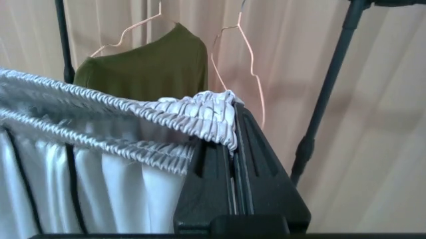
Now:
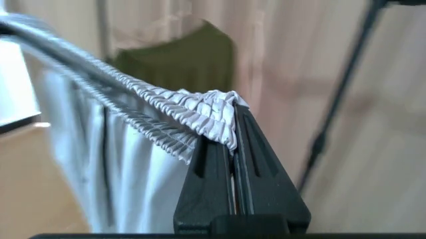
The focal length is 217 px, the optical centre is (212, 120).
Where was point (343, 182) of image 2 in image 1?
[325, 183]
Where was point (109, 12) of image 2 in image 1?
[71, 15]
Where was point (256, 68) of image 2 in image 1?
[234, 72]
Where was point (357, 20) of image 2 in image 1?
[331, 22]
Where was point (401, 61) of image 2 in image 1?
[373, 62]
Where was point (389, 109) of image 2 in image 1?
[365, 110]
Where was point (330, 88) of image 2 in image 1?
[308, 91]
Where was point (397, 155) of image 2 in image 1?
[373, 153]
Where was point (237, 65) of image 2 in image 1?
[214, 70]
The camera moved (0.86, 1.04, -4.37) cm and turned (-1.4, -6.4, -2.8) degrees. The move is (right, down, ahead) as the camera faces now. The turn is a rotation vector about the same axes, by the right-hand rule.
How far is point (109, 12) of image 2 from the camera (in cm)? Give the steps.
Same point in image 1: (71, 15)
Lens distortion: small
With the camera's turn undone = (71, 15) rotated by (1.4, 6.4, 2.8) degrees = (107, 9)
Disparity in y = 9 - 12 = -3 px, too small to triangulate
Estimated depth ~ 86.5 cm
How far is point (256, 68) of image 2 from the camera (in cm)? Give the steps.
Same point in image 1: (234, 72)
Lens distortion: small
With the camera's turn undone = (234, 72) rotated by (1.4, 6.4, 2.8) degrees = (262, 67)
Disparity in x = 262 - 256 = 6 px, too small to triangulate
Estimated depth ~ 77.0 cm
